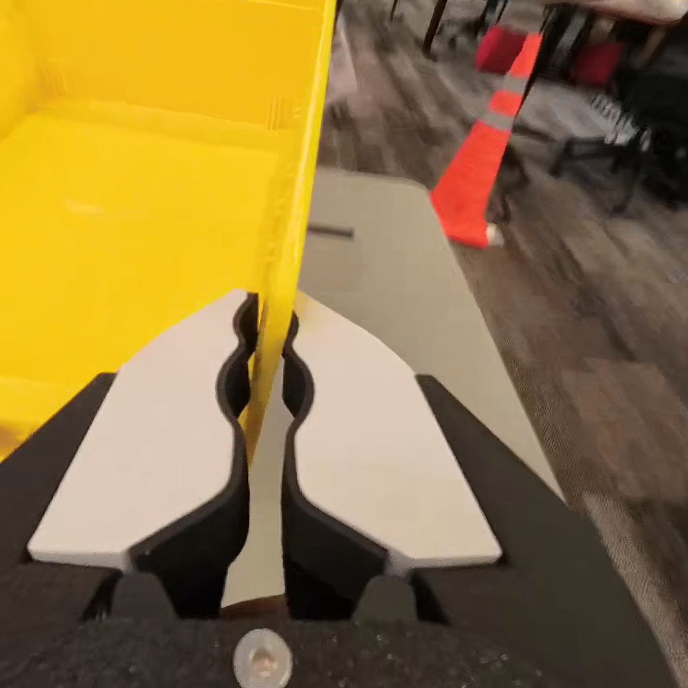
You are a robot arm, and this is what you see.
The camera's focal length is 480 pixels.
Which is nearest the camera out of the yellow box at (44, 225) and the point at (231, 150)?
the yellow box at (44, 225)
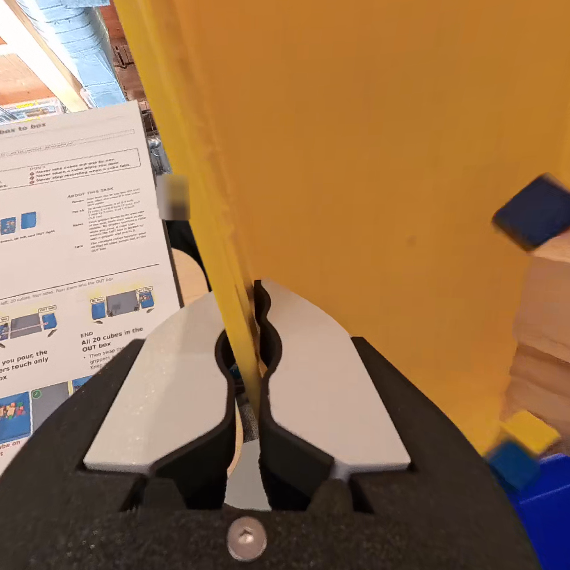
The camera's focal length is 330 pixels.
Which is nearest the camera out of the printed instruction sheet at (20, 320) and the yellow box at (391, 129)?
the yellow box
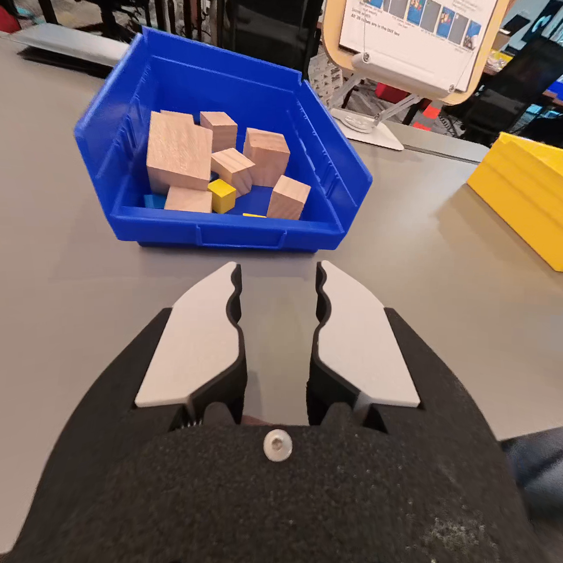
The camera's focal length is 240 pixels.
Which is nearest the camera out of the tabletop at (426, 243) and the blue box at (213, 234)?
the blue box
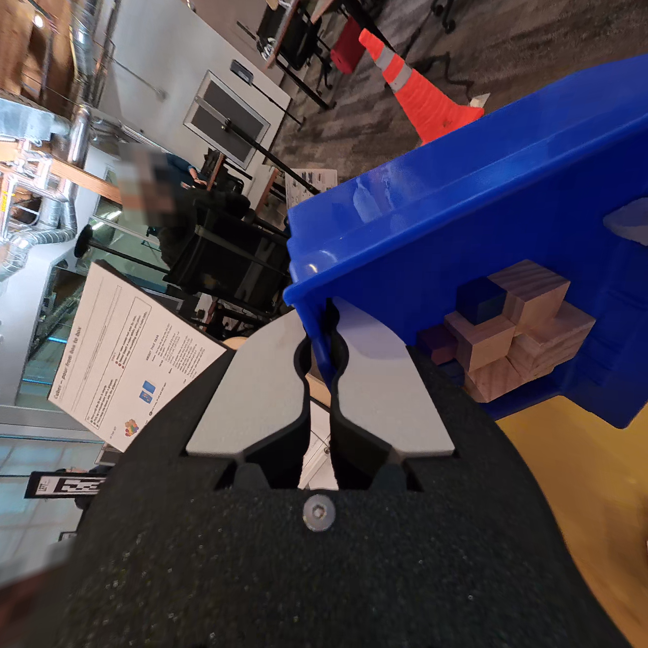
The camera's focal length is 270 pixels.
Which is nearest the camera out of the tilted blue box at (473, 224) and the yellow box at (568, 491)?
the tilted blue box
